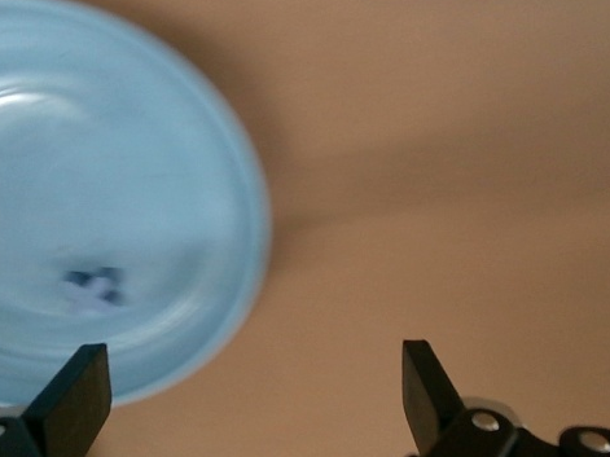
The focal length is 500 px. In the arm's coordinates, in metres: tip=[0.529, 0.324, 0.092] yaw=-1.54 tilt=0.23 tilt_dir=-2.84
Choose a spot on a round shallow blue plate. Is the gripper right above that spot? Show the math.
Round shallow blue plate: pixel (69, 192)
Where the gripper would land: (253, 248)
Offset right in the image ≈ -0.086 m
Offset up in the image ≈ 0.024 m
Image right, in the arm's axes = (cos(yaw), sin(yaw)) = (cos(-1.54), sin(-1.54)) = (0.031, -1.000)
Image up, in the arm's axes = (-sin(yaw), cos(yaw)) = (1.000, 0.031)
Move = offset right × image right + offset up × image up = -0.086 × (0.031, -1.000) + 0.024 × (1.000, 0.031) = (0.021, 0.087) m
Target = tip + move = (0.529, 0.324) + (0.021, 0.087) = (0.550, 0.411) m
Distance to move = √(0.021² + 0.087²) = 0.089 m
Lined up (within 0.02 m)? 0.089 ≥ 0.02, so no
